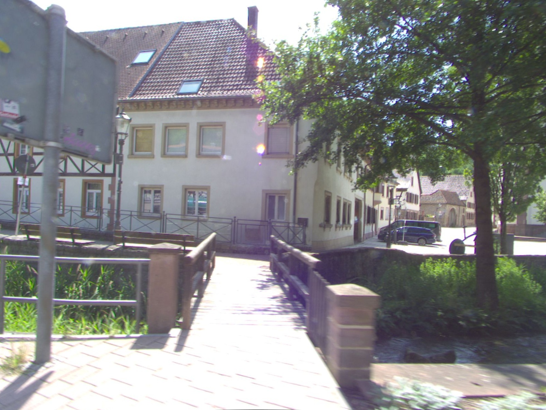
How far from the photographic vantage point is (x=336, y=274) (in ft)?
38.0

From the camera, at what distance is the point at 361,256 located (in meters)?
13.8

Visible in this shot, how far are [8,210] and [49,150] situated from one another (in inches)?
775

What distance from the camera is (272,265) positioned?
8.87 m

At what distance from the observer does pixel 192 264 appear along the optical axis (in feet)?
27.4

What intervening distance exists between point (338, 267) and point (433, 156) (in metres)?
7.28

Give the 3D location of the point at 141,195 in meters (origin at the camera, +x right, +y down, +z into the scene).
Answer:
(-6.43, -0.43, 16.09)

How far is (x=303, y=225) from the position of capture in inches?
569

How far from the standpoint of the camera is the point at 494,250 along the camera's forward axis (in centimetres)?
1024

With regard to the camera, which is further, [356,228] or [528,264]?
[356,228]

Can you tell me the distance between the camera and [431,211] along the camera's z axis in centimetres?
7128

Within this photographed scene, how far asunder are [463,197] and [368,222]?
2163 inches

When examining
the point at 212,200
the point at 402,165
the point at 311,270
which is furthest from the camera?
the point at 212,200

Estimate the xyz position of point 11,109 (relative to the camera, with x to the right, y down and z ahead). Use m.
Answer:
(-2.30, -0.81, 2.85)

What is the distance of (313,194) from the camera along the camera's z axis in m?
14.5

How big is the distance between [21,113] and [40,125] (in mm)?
204

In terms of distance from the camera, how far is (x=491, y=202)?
10.3 m

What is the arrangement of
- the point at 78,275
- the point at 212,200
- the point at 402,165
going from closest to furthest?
the point at 78,275, the point at 402,165, the point at 212,200

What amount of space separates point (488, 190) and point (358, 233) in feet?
58.5

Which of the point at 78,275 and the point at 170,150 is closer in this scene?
the point at 78,275

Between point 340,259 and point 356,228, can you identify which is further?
point 356,228

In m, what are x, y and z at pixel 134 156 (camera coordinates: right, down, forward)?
(-6.75, -2.28, 16.07)

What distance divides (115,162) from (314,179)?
35.8ft
